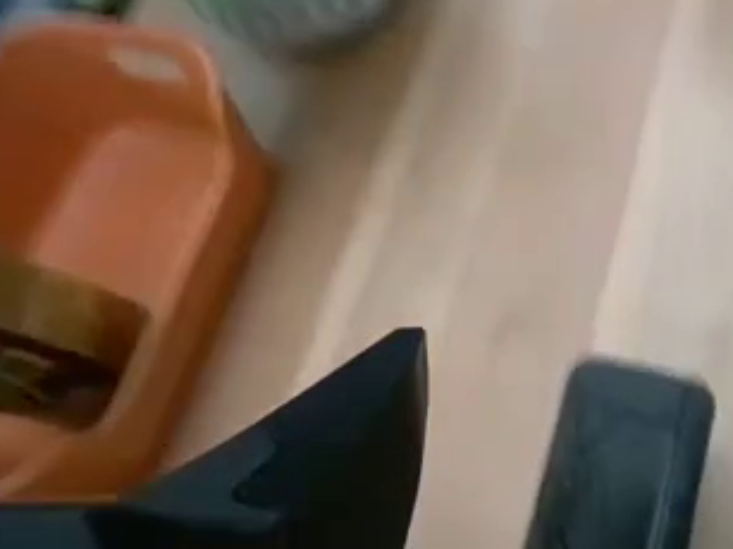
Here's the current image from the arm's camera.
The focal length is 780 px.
Guess how far the small black block at (617, 502) is from the lens. Give it in inches.
Approximately 6 inches.

Checking: how far is the spot at (469, 461) from my camera right now? Give it in inches.
Approximately 10 inches.

Of the spot at (547, 68) and the spot at (263, 75), which is a longer way from the camera?
The spot at (263, 75).

How much distance separates the camera from the spot at (354, 287)? Give it in inches.
Approximately 11 inches.

In three-dimensional space, how far apart are the spot at (469, 461) and the small black block at (617, 502)? Give it in inches.
Approximately 4 inches.

Along the viewing direction, how far away is the spot at (48, 106)? Give it in inches.
Approximately 13 inches.

distance camera the spot at (106, 258)
Give it in inches.
Approximately 13 inches.

How much distance separates the camera from the spot at (409, 44)? Give it in inches.
Approximately 12 inches.

